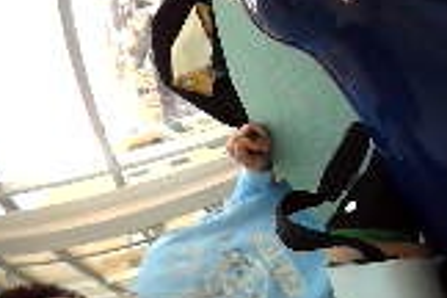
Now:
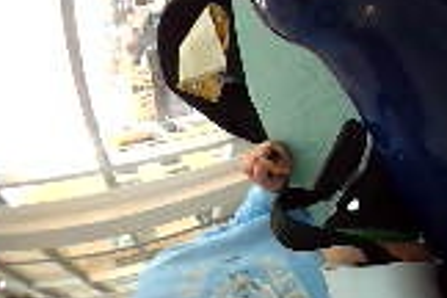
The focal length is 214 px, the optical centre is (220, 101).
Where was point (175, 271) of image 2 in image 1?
[174, 251]
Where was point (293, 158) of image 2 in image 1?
[271, 137]
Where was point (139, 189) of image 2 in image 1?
[145, 186]
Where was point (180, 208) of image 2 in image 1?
[186, 203]
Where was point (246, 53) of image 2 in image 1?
[226, 44]
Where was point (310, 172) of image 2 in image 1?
[289, 150]
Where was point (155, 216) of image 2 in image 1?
[164, 212]
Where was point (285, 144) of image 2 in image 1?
[263, 125]
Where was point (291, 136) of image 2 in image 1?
[268, 117]
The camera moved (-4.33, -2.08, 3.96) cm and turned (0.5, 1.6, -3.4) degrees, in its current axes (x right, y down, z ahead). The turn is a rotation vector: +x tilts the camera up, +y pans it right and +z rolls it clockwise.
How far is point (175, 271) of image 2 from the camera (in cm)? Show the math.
In image 1: (174, 251)
Lens distortion: too large to triangulate
Estimated depth ≈ 35.9 cm
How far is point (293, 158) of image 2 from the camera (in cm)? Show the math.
In image 1: (271, 137)
Lens distortion: small
With the camera's turn undone = (271, 137) rotated by (-0.5, -1.6, 3.4) degrees = (263, 141)
Parallax in x = 263 - 293 = -30 px
Pixels from centre = 263 - 220 = 43 px
Depth = (focal length * move right - pixels from centre * move ahead) / parallax = (214 * (-4.33) - 43 * 3.96) / (-30) = (-926.62 - 170.28) / (-30) = -1096.9 / (-30) = 36.6 cm
